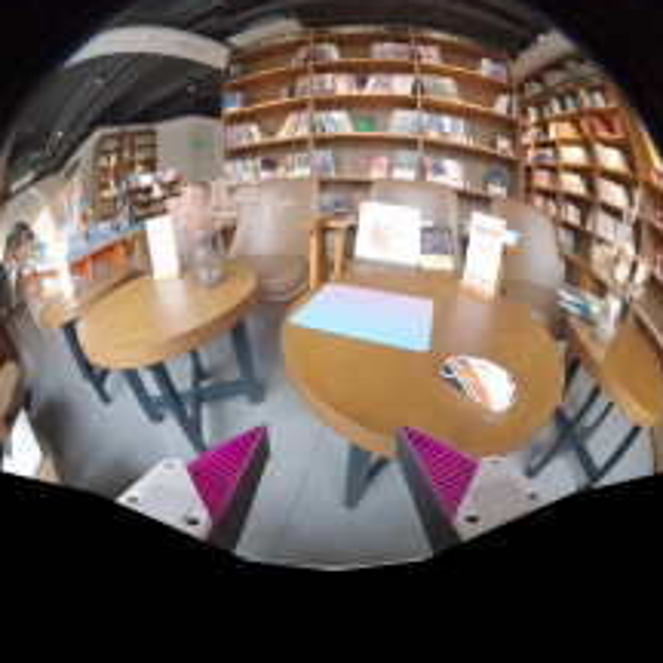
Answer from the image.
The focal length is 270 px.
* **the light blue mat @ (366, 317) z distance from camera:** 0.53 metres
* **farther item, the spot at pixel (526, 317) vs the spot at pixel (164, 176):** the spot at pixel (164, 176)
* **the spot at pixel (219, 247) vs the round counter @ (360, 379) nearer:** the round counter @ (360, 379)
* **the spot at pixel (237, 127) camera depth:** 1.75 metres
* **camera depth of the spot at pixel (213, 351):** 1.31 metres
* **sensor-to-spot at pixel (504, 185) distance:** 1.62 metres
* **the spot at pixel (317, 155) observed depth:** 1.83 metres
